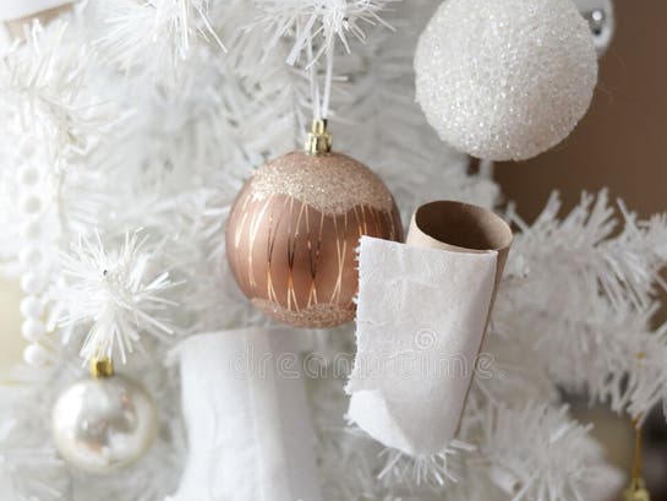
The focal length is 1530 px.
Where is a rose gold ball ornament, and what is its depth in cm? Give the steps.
Pixel: (307, 233)
Opposite edges: (275, 319), (324, 120)
Apparent size = √((324 − 275)² + (319 − 120)²) = 205 px
Actual size ≈ 8.1 cm
Depth = focal length × actual size ÷ apparent size = 1530 × 8.1 ÷ 205 = 60.5 cm
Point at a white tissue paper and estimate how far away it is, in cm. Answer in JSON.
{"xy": [247, 436], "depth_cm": 65.1}
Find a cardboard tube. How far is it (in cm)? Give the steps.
Pixel: (425, 325)
Opposite edges: (391, 447), (457, 202)
Apparent size = √((457 − 391)² + (447 − 202)²) = 254 px
Actual size ≈ 9.9 cm
Depth = focal length × actual size ÷ apparent size = 1530 × 9.9 ÷ 254 = 59.6 cm
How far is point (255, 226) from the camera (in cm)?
60.9
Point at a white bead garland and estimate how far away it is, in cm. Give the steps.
Pixel: (32, 267)
Opposite edges: (29, 162), (37, 368)
Apparent size = √((37 − 29)² + (368 − 162)²) = 206 px
Actual size ≈ 8.9 cm
Depth = focal length × actual size ÷ apparent size = 1530 × 8.9 ÷ 206 = 66.1 cm
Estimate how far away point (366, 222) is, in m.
0.609
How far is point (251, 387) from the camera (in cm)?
65.1
